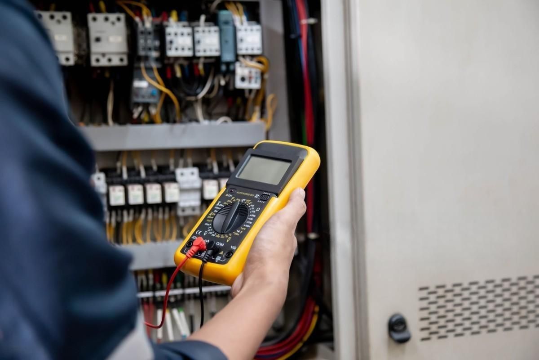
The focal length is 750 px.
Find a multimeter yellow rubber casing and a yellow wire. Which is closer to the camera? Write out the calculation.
Multimeter yellow rubber casing: pixel (247, 206), depth ≈ 85.5 cm
Yellow wire: pixel (161, 89), depth ≈ 125.7 cm
Compare the depths: 85.5 < 125.7
Closer: multimeter yellow rubber casing
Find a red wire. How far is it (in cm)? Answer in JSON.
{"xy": [166, 295], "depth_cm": 78.9}
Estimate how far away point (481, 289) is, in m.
1.115
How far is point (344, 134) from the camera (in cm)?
111.1
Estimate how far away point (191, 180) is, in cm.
129.4
